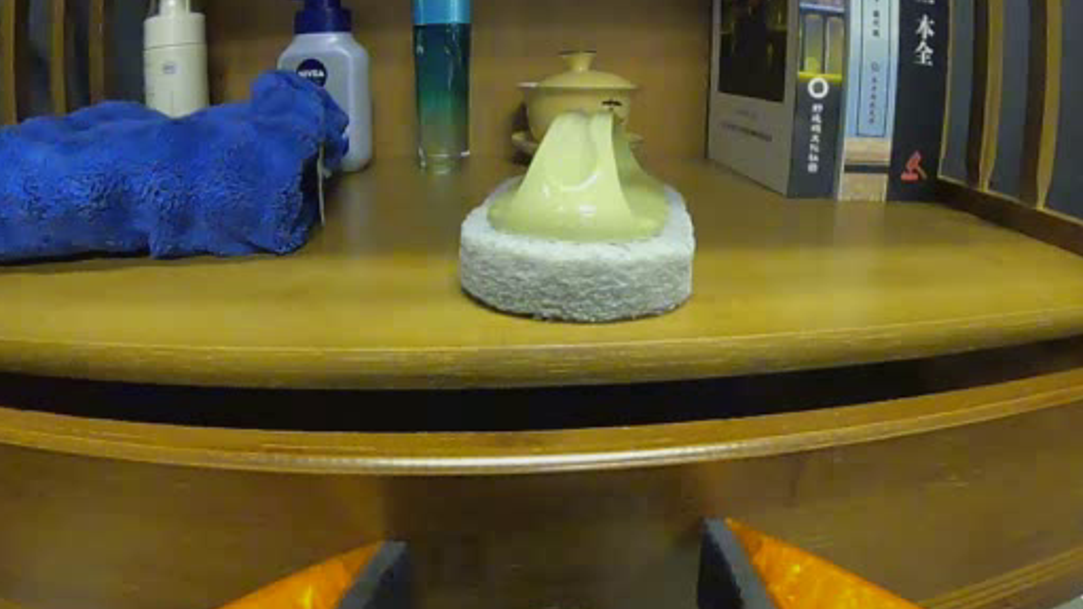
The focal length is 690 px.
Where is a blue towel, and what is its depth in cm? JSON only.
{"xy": [111, 176], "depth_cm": 22.5}
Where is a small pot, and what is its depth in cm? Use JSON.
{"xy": [580, 87], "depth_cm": 42.6}
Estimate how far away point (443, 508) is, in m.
0.13
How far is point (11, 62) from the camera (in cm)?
26.7
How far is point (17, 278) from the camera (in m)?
0.23
